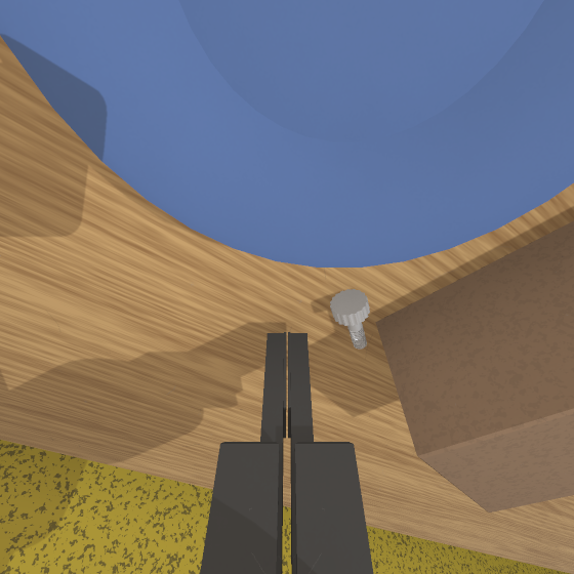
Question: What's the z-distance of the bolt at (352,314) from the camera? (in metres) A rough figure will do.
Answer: 0.12 m

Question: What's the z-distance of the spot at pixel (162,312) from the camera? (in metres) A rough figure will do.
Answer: 0.13 m

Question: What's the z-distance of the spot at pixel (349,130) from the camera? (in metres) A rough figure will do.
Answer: 0.09 m

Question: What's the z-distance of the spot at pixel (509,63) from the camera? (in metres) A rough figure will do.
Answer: 0.08 m

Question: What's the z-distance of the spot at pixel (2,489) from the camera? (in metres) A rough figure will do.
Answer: 0.21 m

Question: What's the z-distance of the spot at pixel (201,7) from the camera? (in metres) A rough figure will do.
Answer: 0.07 m

